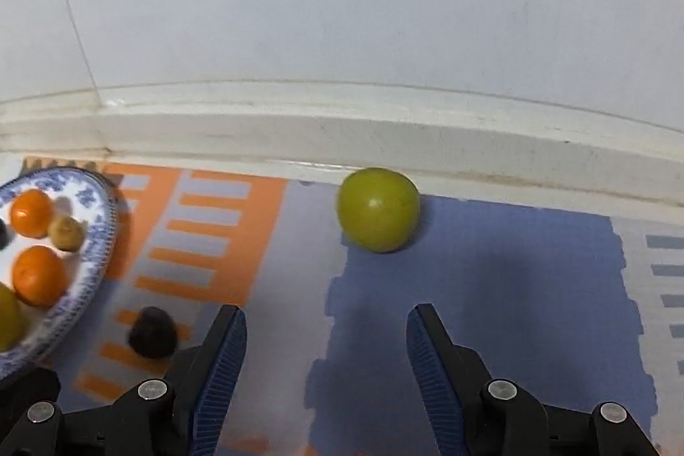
An arrow drawn on the photo from the green fruit @ (377, 209) to the loose dark plum @ (151, 331) points which way horizontally, left or right? -> left
If this photo were flipped upside down, would the green fruit @ (377, 209) appear below the loose dark plum @ (151, 331)? -> yes
Plotting raw top-origin pixel (x, y) centers on a standard y-up chart, which point sits nearer the chart's bottom, the loose dark plum @ (151, 331) or the green fruit @ (377, 209)? -> the green fruit
Would turning the camera left reduce the error in centring the blue-patterned plate @ (98, 273)? -> yes
